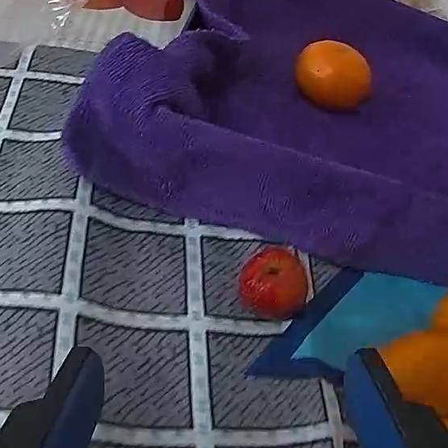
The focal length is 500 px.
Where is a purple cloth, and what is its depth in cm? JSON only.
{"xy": [443, 179], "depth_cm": 23.4}
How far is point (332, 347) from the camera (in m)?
0.162
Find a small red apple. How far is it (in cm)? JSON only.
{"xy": [274, 280], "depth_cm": 15.5}
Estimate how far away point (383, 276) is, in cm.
18.9
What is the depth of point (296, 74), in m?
0.240
